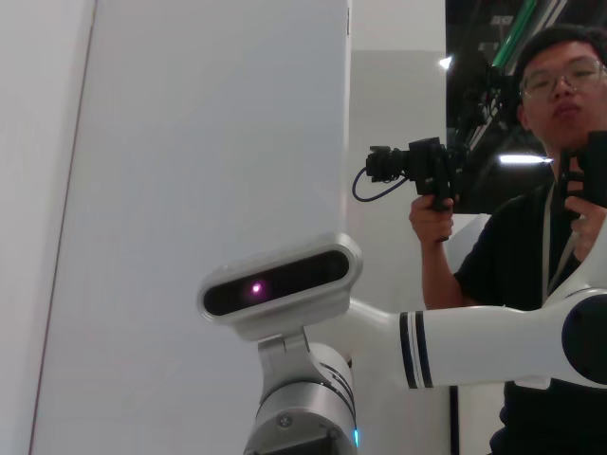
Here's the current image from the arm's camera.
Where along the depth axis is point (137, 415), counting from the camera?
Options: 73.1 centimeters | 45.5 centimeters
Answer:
73.1 centimeters
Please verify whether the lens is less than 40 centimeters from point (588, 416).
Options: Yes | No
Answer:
No
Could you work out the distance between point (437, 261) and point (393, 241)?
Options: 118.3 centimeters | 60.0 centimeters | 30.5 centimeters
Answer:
60.0 centimeters
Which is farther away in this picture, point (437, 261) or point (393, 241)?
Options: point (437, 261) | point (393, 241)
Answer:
point (393, 241)
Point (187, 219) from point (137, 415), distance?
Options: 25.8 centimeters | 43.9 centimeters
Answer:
25.8 centimeters
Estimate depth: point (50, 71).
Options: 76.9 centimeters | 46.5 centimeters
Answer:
76.9 centimeters
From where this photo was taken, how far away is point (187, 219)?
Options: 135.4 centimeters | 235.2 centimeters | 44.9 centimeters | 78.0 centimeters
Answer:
78.0 centimeters
